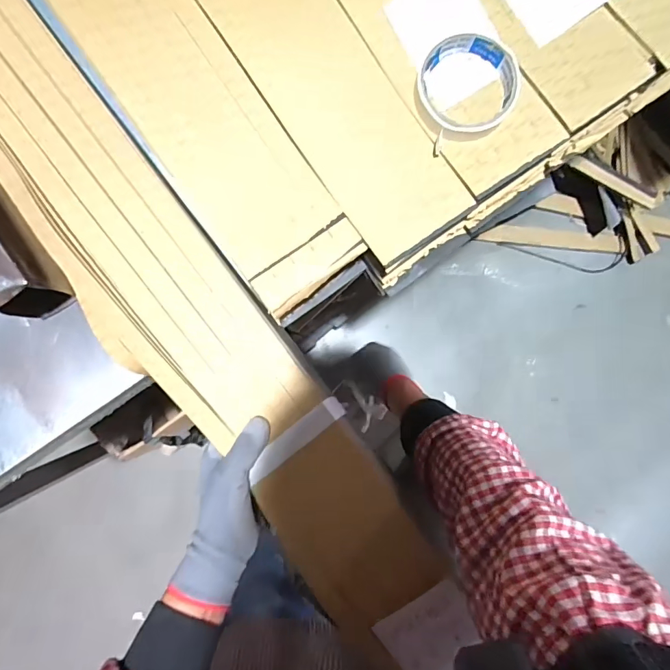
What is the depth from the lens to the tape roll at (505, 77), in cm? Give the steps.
Edge pixels: (437, 43), (437, 155)
Physical size across the view: about 9.7 cm
Apparent size = 155 - 43 = 112 px
Focal length: about 430 px
Depth = focal length * physical size / apparent size = 430 * 9.7 / 112 = 37.2 cm
